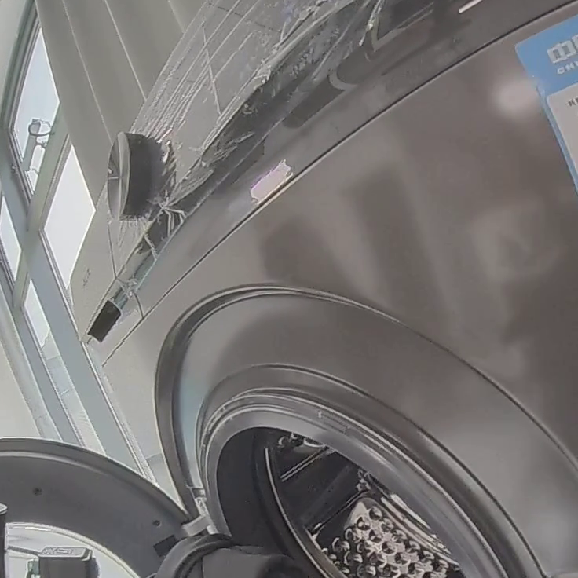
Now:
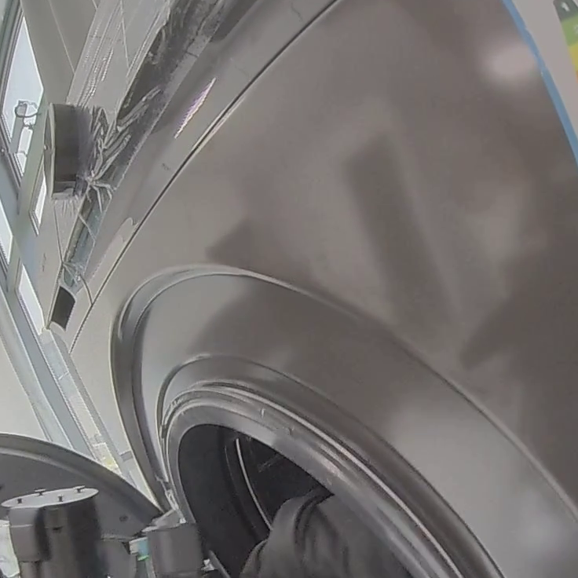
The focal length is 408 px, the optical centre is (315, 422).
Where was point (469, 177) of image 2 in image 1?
[512, 232]
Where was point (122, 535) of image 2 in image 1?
[155, 539]
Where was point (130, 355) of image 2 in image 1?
[175, 365]
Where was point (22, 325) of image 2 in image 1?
[26, 338]
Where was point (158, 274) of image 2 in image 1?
[223, 291]
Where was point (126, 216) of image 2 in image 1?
[198, 240]
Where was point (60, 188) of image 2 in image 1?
[130, 210]
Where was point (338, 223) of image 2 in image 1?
[407, 258]
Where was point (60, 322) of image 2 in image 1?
[97, 335]
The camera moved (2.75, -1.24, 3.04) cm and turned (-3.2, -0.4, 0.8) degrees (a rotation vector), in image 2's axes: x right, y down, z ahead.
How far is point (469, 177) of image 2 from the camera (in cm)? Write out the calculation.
Match in image 1: (512, 232)
Lens distortion: too large to triangulate
Depth by eye: about 7.8 cm
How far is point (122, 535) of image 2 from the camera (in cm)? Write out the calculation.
Match in image 1: (155, 539)
Lens distortion: too large to triangulate
Depth by eye: about 38.7 cm
